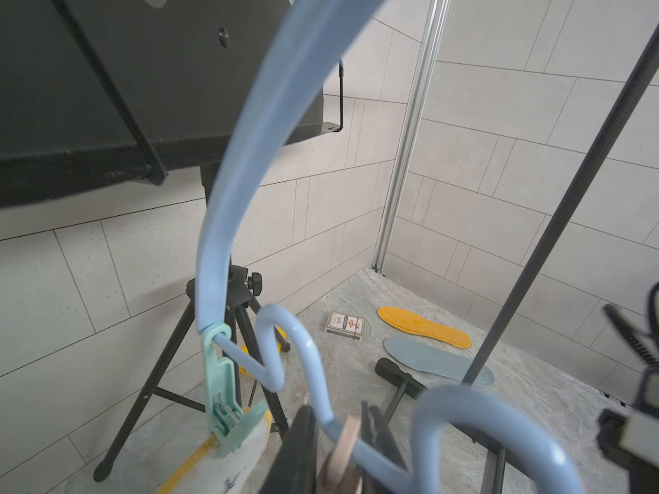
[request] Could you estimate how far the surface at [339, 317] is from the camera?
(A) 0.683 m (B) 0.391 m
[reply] A
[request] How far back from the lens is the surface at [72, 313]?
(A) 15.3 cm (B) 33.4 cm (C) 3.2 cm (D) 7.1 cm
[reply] B
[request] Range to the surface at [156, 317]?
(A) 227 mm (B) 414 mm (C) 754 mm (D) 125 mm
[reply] B
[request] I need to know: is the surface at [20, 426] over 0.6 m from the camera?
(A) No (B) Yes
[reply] A
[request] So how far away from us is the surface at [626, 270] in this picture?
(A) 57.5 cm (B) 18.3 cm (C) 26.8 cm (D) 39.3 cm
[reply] A
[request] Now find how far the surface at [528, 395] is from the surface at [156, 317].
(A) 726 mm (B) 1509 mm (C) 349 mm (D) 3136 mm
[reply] A
